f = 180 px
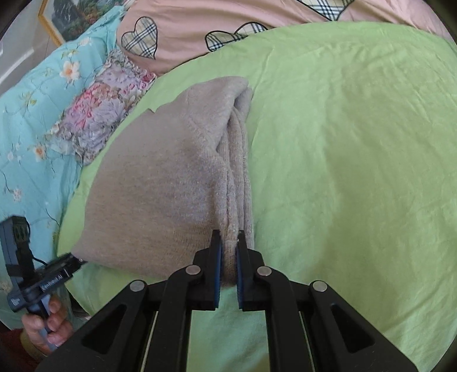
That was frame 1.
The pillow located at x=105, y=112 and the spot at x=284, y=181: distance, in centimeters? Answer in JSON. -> {"value_cm": 64.6}
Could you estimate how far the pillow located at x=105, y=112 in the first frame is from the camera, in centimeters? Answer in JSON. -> {"value_cm": 50.0}
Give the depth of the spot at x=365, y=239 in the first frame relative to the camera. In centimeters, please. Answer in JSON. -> {"value_cm": 10.7}
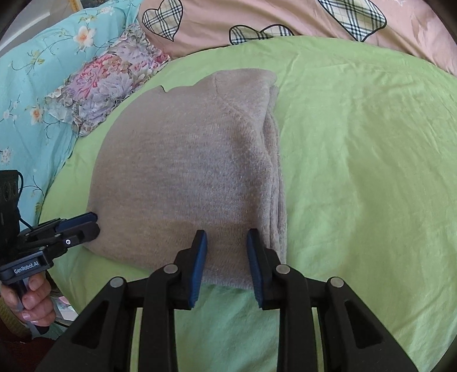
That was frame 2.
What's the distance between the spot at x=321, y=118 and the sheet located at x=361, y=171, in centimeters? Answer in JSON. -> {"value_cm": 9.1}
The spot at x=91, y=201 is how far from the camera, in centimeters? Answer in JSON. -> {"value_cm": 18.9}
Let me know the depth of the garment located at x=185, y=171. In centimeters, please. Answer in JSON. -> {"value_cm": 15.2}
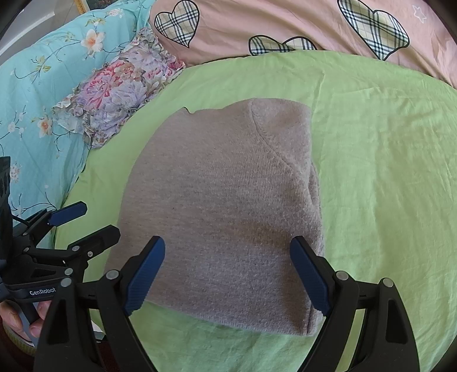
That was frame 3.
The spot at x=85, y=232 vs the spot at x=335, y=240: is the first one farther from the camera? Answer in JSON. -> {"value": true}
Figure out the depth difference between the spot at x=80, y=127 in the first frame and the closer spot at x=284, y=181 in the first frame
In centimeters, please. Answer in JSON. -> {"value_cm": 27.2}
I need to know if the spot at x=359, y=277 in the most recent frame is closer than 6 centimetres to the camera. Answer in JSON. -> {"value": false}
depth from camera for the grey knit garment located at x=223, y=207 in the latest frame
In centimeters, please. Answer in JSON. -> {"value_cm": 15.3}
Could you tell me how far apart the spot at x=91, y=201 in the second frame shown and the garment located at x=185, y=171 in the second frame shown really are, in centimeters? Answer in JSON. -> {"value_cm": 15.1}
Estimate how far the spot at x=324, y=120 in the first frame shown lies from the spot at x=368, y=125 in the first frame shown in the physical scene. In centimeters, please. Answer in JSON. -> {"value_cm": 5.8}
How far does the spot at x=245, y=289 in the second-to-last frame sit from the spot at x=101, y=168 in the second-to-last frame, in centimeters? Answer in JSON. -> {"value_cm": 21.9}
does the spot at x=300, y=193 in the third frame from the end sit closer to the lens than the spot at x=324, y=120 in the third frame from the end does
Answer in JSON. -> {"value": true}
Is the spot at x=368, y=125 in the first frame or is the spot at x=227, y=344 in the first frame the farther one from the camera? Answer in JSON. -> {"value": "spot at x=368, y=125 in the first frame"}
